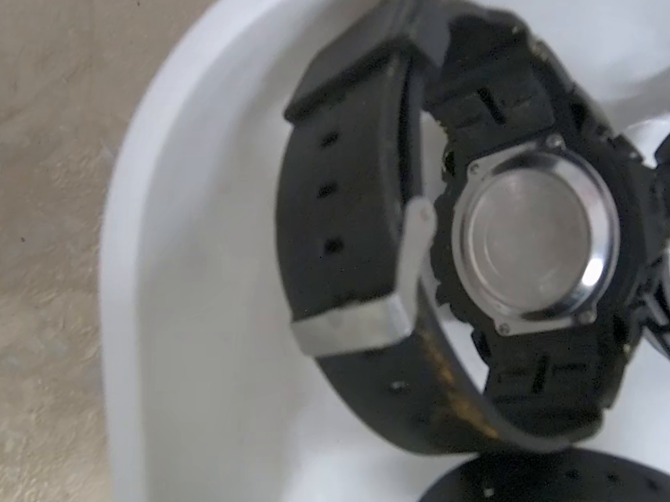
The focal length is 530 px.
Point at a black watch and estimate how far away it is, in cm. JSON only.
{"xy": [543, 233], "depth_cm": 11.1}
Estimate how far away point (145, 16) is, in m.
0.14
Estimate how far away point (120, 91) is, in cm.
14.0
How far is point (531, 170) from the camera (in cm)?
11.0
